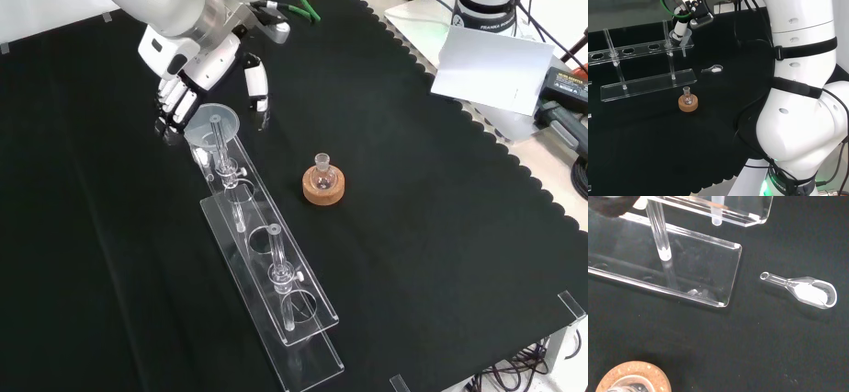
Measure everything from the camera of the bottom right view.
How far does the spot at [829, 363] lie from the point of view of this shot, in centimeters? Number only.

32.6

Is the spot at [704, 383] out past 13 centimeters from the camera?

yep

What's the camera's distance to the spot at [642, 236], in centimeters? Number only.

34.7

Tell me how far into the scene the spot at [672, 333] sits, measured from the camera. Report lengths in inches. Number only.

12.4

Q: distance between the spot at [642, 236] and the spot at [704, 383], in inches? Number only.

8.3

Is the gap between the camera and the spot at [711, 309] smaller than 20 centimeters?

nope

